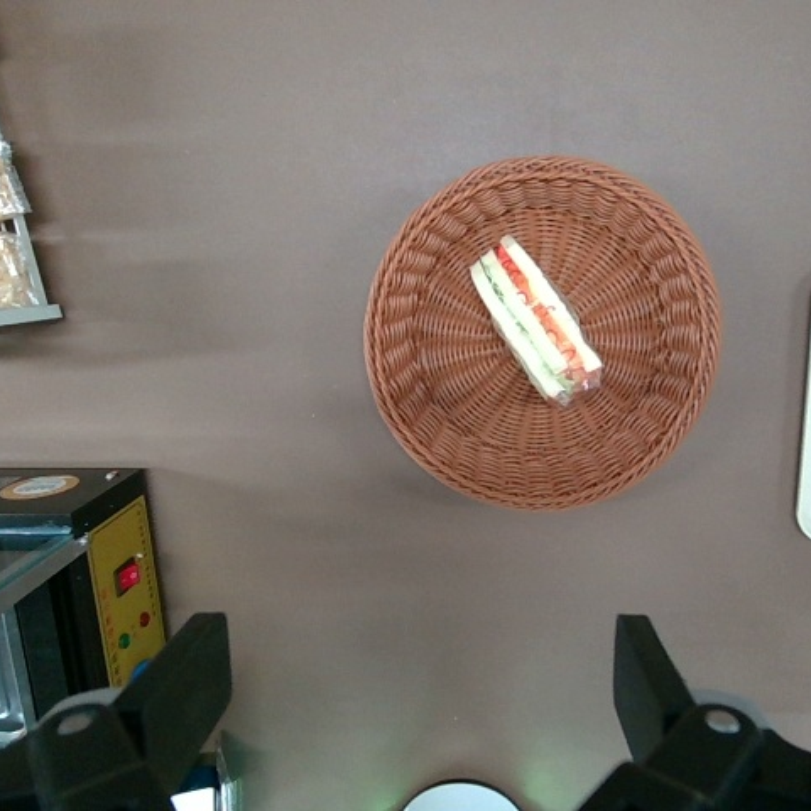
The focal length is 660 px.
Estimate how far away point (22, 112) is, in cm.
56.6
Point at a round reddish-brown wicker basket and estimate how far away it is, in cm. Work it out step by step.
Position in the image: (423, 394)
Opposite edges: (364, 333), (720, 333)
Apparent size = 720 - 364 = 356 px
Physical size ≈ 29.3 cm
Depth = focal length × physical size / apparent size = 660 × 29.3 / 356 = 54.3 cm
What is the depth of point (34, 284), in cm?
57.8
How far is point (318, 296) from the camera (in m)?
0.595
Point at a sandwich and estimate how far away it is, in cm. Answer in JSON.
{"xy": [538, 323], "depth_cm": 49.5}
